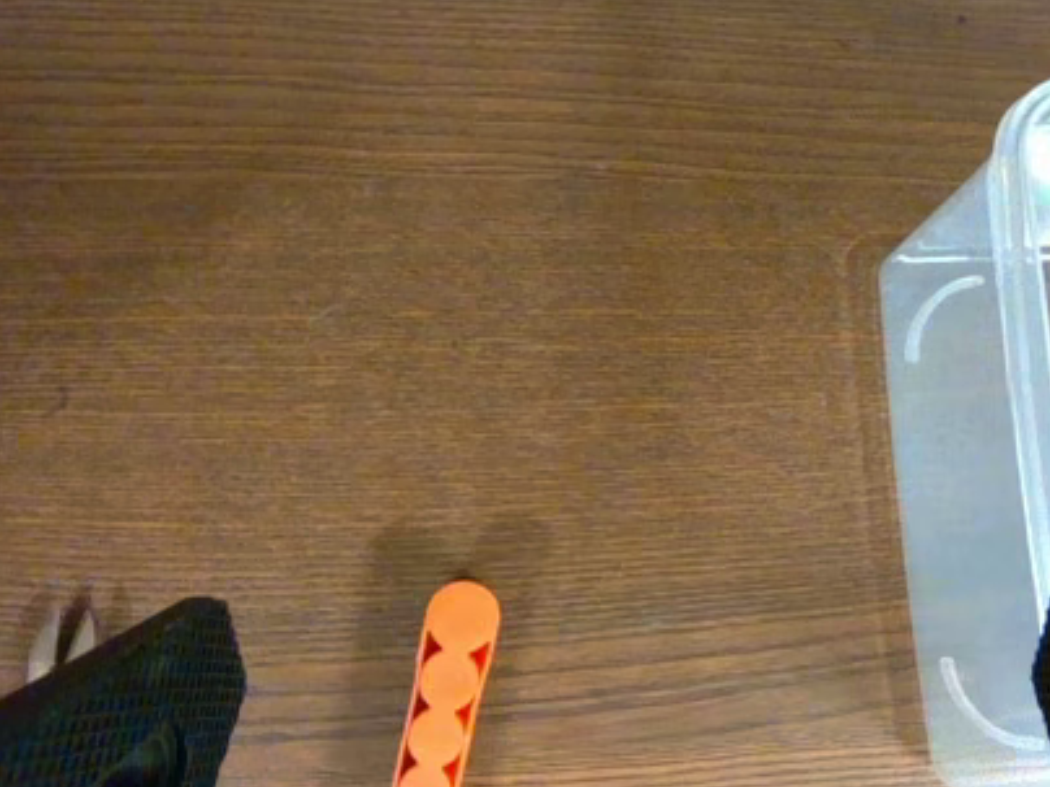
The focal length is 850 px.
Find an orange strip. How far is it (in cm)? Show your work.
Pixel: (461, 622)
Edge pixels: (415, 691), (479, 703)
Span in the image = sqrt((479 - 415)**2 + (703 - 691)**2) = 65 px
Real span ~ 1.7 cm
Distance = focal length * real span / span in the image = 850 * 1.7 / 65 = 22.2 cm
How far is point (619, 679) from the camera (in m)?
0.242
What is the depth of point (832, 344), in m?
0.271
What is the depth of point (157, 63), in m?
0.266
